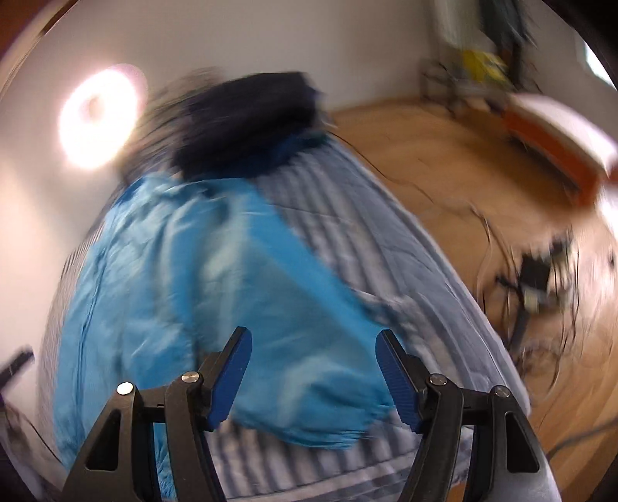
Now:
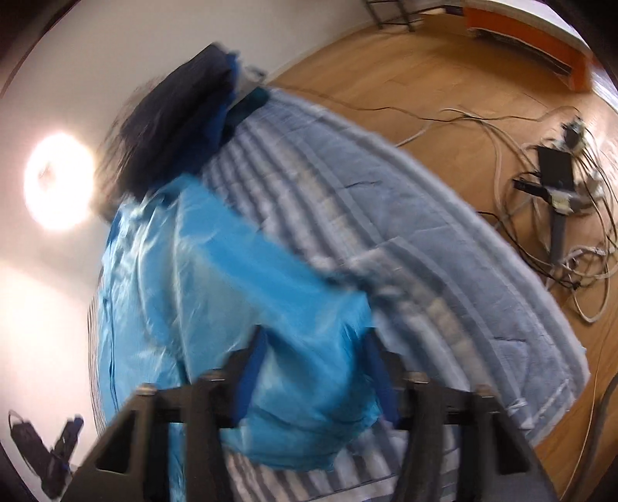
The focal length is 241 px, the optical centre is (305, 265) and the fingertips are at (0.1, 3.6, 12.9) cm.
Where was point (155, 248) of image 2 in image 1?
[190, 231]
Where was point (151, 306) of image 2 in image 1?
[178, 284]
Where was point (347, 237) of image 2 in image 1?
[384, 284]
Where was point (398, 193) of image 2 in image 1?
[424, 265]
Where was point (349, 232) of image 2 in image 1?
[386, 281]
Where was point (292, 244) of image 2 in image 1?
[341, 276]
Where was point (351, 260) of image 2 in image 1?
[387, 299]
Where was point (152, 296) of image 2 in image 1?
[182, 276]
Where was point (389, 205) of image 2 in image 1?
[417, 271]
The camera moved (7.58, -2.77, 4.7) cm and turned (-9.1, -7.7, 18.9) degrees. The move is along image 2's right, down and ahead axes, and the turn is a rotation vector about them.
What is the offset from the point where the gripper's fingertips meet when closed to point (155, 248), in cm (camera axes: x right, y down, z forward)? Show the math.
Same point in image 1: (190, 231)
Lens distortion: too large to triangulate
Depth ≈ 28.5 cm
Right of the camera ≈ -20.8 cm
Down from the camera ≈ -2.3 cm
From the fingertips = (right, down, depth) − fingertips = (-20.8, -2.3, 28.5) − (0.1, 3.6, 12.9) = (-20.9, -5.9, 15.6) cm
Between the fingers? no
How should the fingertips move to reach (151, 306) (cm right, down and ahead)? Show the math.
Same point in image 1: (178, 284)
Lens distortion: too large to triangulate
Depth ≈ 24.1 cm
Right of the camera ≈ -18.5 cm
Down from the camera ≈ 4.9 cm
From the fingertips = (right, down, depth) − fingertips = (-18.5, 4.9, 24.1) − (0.1, 3.6, 12.9) = (-18.6, 1.3, 11.2) cm
Between the fingers? no
